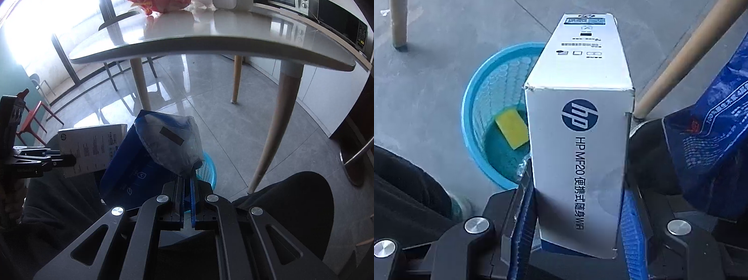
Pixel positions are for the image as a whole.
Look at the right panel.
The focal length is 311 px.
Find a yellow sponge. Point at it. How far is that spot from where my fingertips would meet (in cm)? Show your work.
Where the fingertips would meet: pixel (576, 175), depth ≈ 13.1 cm
Yellow sponge: pixel (510, 128), depth ≈ 70.3 cm
Forward = object depth - fingertip depth = 70.3 - 13.1 = 57.2 cm
Right of the fingertips ≈ -15.5 cm
Down from the fingertips ≈ 4.3 cm
Total distance = √(forward² + right² + down²) = √(57.2² + (-15.5)² + 4.3²) = 59.4 cm
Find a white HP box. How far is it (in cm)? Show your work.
Position in the image: (579, 134)
Opposite edges: (530, 136), (627, 136)
Size in the image = 627 - 530 = 97 px
Actual size ≈ 2.9 cm
Distance = focal length · actual size / size in the image = 311 · 2.9 / 97 = 9.3 cm
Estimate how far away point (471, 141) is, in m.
0.45
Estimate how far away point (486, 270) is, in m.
0.07
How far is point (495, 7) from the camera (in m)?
0.83
